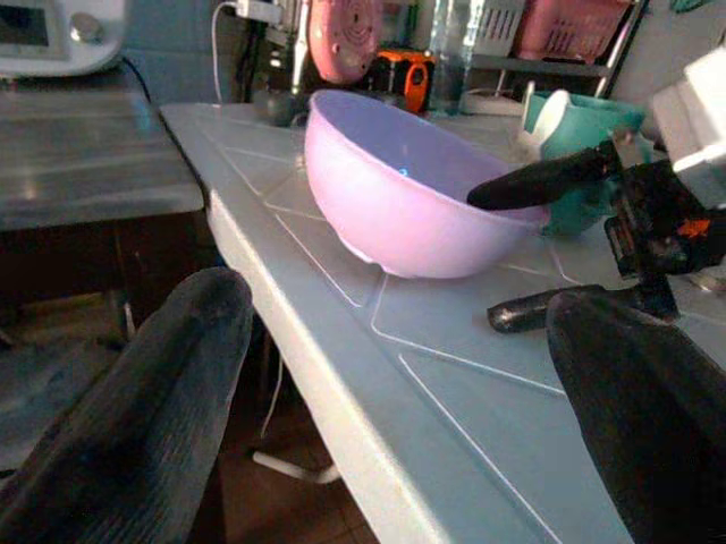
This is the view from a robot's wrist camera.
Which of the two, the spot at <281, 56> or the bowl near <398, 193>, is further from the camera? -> The spot at <281, 56>.
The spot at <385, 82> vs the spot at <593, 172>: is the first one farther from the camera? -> Yes.
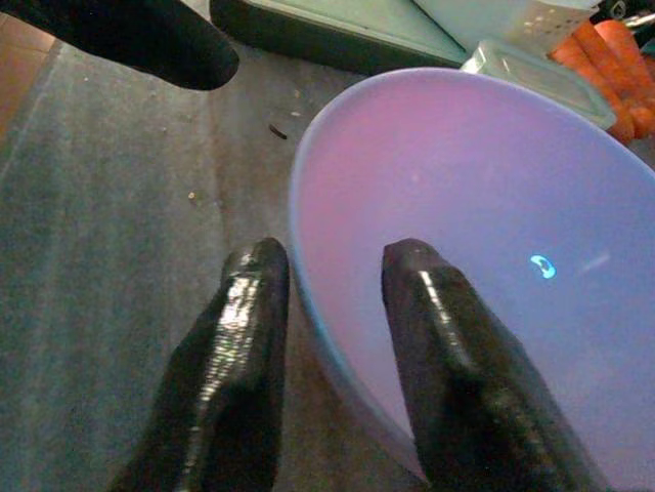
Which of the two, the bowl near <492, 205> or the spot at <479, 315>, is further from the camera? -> The bowl near <492, 205>.
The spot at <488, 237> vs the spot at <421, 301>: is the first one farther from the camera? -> Yes.
